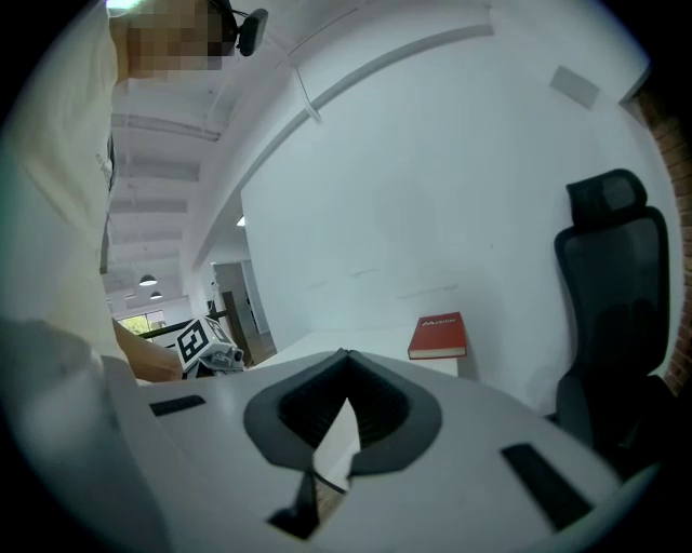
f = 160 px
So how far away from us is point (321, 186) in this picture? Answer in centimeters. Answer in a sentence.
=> I'd estimate 81.5 centimetres.
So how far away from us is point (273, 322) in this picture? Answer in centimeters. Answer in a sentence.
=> I'd estimate 127.6 centimetres.
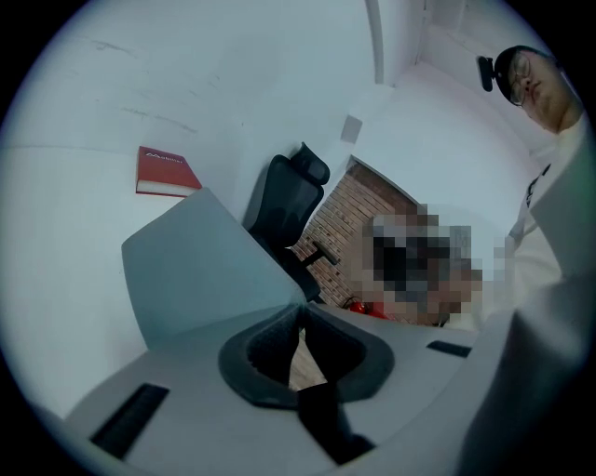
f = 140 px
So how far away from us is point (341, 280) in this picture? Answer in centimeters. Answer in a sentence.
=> I'd estimate 138.1 centimetres.
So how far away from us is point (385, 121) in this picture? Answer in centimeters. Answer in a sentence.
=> I'd estimate 90.0 centimetres.
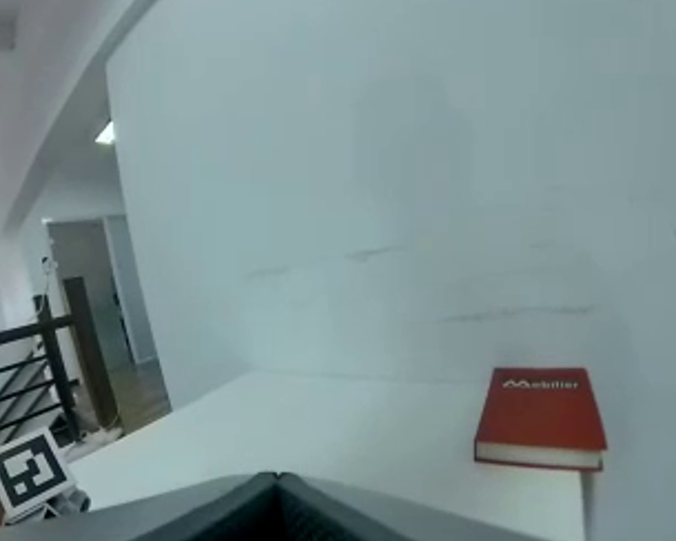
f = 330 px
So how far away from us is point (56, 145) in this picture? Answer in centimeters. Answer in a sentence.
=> I'd estimate 165.4 centimetres.
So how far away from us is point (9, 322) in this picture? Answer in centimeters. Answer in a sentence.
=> I'd estimate 389.8 centimetres.
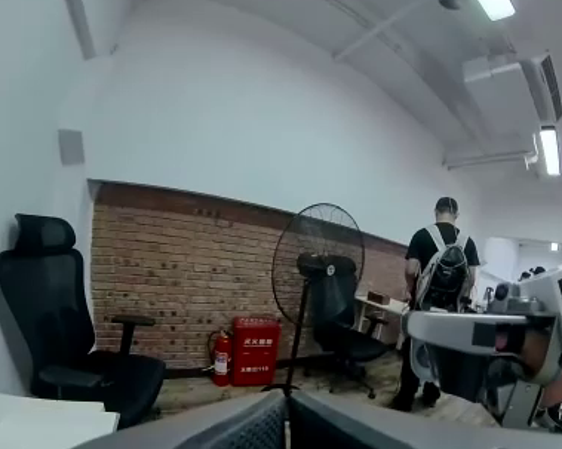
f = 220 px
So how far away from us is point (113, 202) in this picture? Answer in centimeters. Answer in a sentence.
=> I'd estimate 130.6 centimetres.
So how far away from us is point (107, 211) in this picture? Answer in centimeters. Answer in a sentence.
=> I'd estimate 128.5 centimetres.
